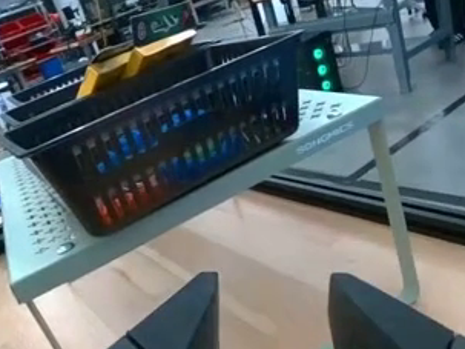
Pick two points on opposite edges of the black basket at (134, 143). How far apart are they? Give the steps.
Physical size ≈ 13.6 cm
Edge pixels: (51, 185), (296, 75)
Size in pixels = √((296 - 51)² + (185 - 75)²) = 269 px
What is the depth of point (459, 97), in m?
2.873
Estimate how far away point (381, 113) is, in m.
0.297
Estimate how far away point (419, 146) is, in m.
2.523
